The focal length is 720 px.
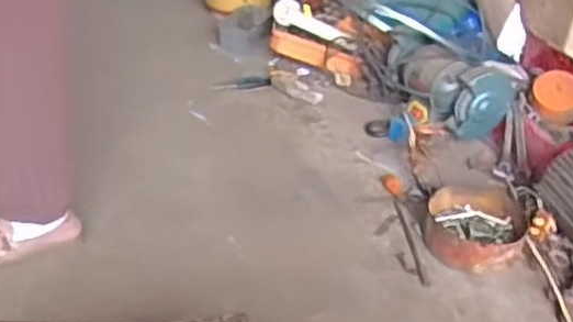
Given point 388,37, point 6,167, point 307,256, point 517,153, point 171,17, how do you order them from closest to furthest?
1. point 6,167
2. point 307,256
3. point 517,153
4. point 388,37
5. point 171,17

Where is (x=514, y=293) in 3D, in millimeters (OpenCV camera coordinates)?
(437, 254, 1421)

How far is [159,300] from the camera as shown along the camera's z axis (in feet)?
4.332

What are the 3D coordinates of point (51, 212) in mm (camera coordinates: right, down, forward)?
(-440, 96, 1342)

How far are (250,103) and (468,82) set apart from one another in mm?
565

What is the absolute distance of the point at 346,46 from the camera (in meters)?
2.054

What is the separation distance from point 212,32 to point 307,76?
14.59 inches

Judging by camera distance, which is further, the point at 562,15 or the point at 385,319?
the point at 562,15

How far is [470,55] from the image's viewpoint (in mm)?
1932

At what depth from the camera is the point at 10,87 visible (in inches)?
49.11

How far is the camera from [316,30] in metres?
2.078

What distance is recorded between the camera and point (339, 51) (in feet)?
6.783

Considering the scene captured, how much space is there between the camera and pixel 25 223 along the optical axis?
52.76 inches

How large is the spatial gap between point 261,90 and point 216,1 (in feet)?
1.644

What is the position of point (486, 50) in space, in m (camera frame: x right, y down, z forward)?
(0.532, -0.295, 1.938)

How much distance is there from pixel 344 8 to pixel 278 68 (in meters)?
0.258

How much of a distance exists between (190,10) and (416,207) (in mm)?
1284

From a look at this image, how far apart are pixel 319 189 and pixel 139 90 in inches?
22.62

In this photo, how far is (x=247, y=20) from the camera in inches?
91.19

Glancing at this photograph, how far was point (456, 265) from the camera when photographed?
143.6 centimetres

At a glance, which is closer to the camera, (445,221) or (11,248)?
(11,248)

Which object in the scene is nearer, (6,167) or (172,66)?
(6,167)

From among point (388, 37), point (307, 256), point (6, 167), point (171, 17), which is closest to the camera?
point (6, 167)
